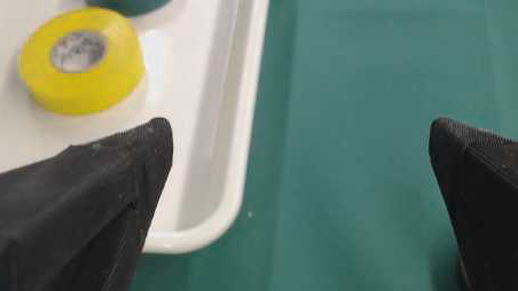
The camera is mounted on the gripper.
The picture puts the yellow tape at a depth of 465 mm.
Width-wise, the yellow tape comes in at 75 mm.
